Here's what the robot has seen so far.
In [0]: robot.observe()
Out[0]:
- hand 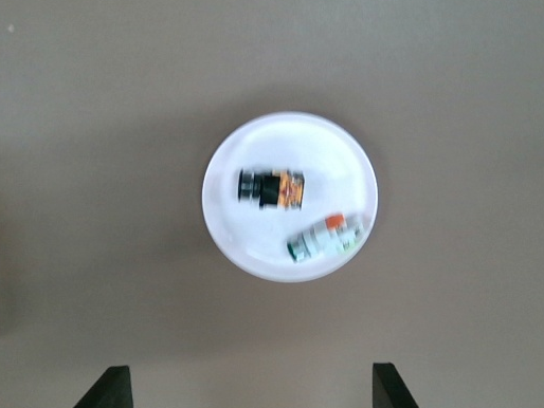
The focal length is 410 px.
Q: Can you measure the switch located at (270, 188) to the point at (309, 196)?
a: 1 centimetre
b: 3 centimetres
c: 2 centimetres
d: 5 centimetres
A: d
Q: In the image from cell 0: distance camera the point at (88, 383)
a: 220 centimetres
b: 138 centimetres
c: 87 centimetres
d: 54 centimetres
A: d
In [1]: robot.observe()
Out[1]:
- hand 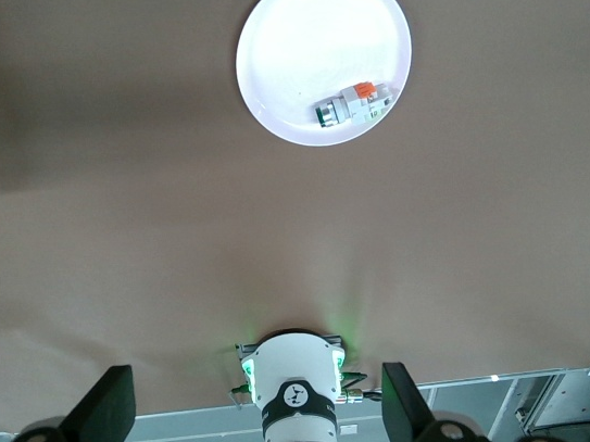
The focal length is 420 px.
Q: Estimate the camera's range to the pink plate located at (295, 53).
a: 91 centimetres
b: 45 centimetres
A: b
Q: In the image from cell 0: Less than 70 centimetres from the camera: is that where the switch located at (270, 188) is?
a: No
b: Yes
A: b
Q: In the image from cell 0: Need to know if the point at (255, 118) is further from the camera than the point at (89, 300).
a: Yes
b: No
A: b
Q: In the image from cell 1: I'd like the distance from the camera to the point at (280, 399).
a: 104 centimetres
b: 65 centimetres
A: b
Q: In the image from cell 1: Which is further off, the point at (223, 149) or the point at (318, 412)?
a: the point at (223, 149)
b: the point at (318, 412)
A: b
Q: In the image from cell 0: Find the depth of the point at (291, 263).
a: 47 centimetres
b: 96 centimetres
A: a
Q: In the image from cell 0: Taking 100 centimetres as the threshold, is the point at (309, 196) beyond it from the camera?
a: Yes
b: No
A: b
